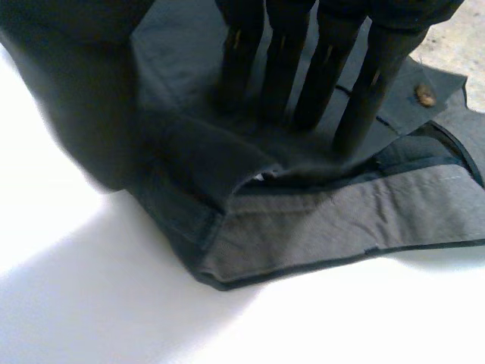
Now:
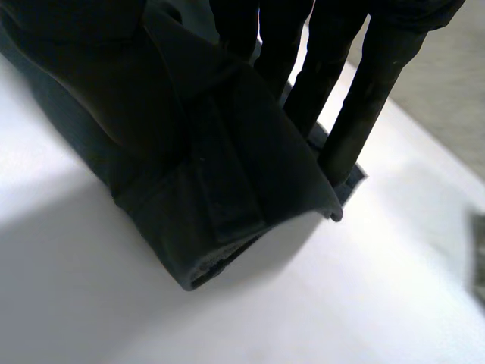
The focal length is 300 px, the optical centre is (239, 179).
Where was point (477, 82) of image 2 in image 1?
out of view
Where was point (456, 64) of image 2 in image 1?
out of view
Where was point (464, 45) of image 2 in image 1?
out of view
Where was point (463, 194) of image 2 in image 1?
out of view
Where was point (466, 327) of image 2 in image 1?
out of view
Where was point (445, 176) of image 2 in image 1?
out of view
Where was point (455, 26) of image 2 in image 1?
out of view
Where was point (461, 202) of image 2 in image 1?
out of view
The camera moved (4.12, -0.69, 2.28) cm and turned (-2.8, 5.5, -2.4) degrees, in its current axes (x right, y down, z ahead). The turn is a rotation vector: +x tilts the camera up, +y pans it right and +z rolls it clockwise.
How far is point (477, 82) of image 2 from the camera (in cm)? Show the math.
Same point in image 1: out of view, so can't triangulate
Depth ≈ 51.2 cm
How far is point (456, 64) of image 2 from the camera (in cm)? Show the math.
Same point in image 1: out of view, so can't triangulate
Depth ≈ 51.7 cm
